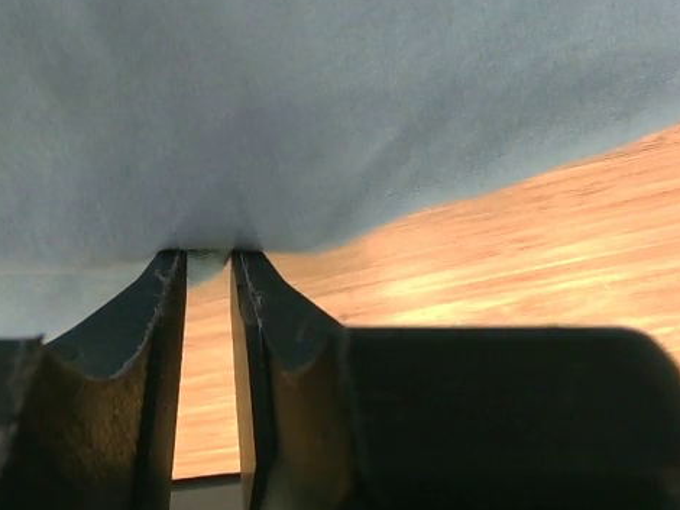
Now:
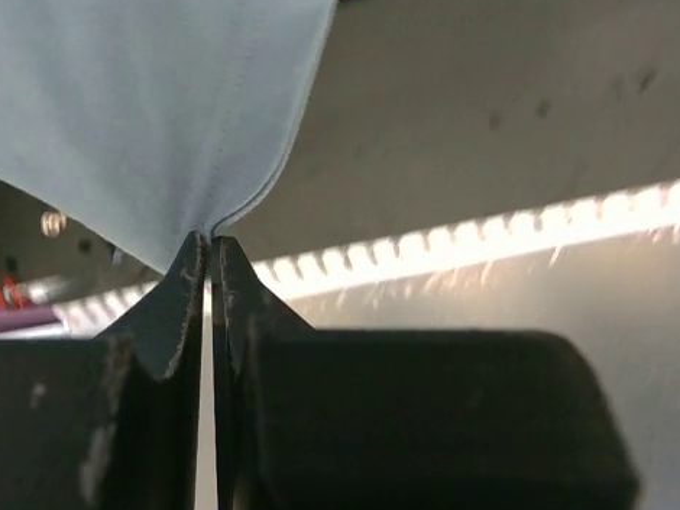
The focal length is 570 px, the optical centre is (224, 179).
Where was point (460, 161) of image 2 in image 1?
out of view
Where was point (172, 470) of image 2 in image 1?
on the gripper
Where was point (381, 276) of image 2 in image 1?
out of view
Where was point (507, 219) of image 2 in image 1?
out of view
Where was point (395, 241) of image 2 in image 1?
out of view
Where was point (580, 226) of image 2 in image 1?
out of view
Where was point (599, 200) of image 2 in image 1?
out of view
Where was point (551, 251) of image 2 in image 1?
out of view
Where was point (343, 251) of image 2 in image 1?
out of view
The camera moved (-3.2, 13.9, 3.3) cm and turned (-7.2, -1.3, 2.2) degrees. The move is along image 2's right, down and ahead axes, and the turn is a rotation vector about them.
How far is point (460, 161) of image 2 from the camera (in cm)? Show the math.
In image 1: out of view, so can't triangulate
Depth by eye ≈ 20.9 cm
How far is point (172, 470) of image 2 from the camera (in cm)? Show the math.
In image 1: it moves with the camera, so can't triangulate
Depth by eye ≈ 6.0 cm
